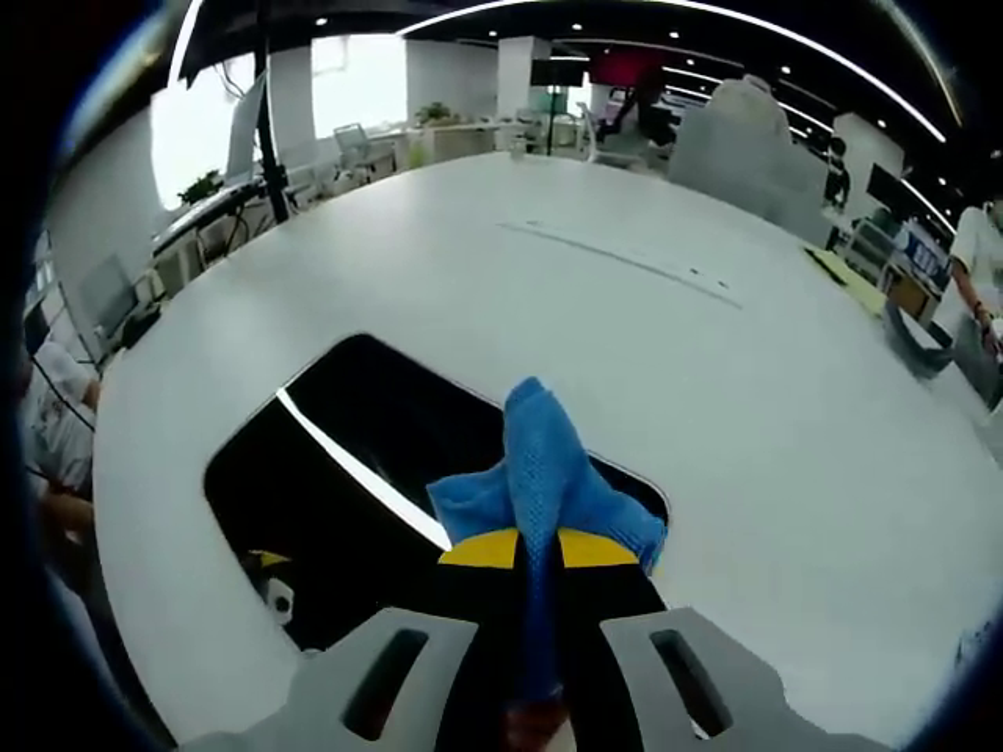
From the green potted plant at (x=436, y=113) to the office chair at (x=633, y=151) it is 252.7cm.
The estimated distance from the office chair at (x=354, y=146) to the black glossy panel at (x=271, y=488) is 421.6cm.
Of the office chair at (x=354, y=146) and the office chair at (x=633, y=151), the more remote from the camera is the office chair at (x=354, y=146).
